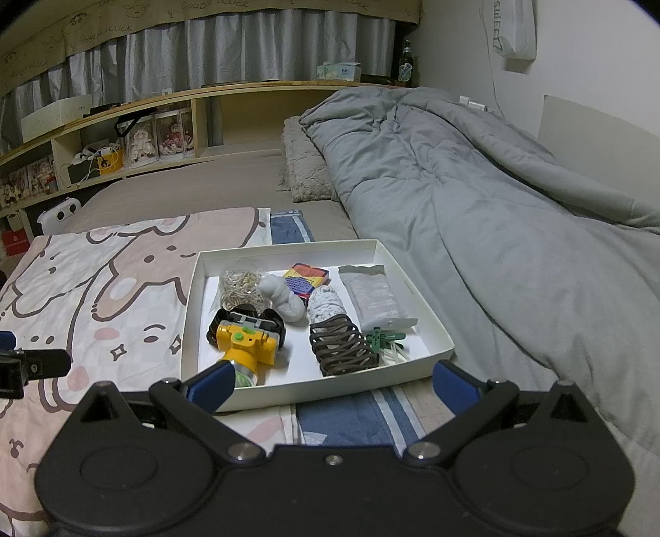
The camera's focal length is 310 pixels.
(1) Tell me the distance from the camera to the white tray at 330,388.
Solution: About 316 mm.
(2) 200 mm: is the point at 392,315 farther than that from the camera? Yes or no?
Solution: yes
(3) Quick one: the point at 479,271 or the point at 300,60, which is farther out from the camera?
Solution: The point at 300,60 is the farther one.
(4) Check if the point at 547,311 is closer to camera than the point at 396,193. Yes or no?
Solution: yes
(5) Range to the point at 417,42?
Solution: Estimated at 1149 mm.
